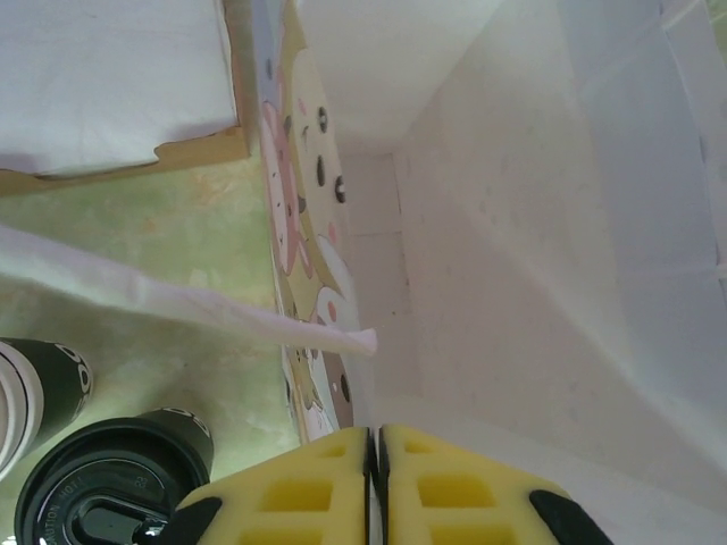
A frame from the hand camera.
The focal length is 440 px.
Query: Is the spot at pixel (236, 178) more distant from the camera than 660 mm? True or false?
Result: False.
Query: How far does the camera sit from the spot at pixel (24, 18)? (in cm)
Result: 31.3 cm.
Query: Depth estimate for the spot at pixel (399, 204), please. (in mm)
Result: 371 mm.
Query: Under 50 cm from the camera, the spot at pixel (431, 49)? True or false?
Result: True.
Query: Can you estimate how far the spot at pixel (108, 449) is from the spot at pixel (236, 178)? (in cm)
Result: 21.8 cm.
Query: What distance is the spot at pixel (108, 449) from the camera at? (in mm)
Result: 213 mm.
